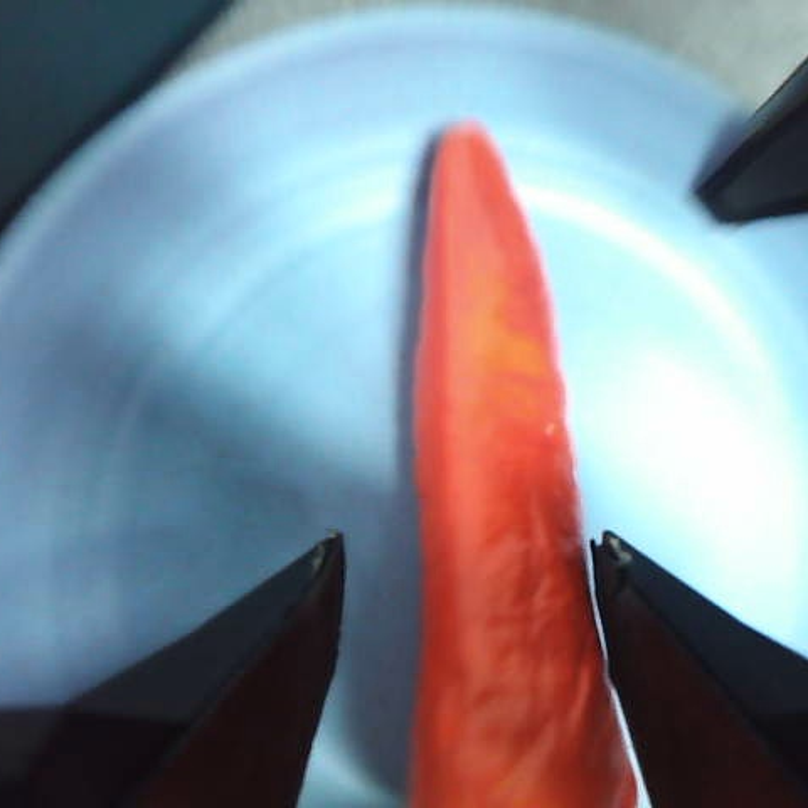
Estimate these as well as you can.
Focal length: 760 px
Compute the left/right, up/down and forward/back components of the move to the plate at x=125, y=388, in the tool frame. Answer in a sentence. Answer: Move 67 mm left, 23 mm up and 25 mm forward.
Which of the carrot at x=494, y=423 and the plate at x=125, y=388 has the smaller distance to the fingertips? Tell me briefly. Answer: Should be the carrot.
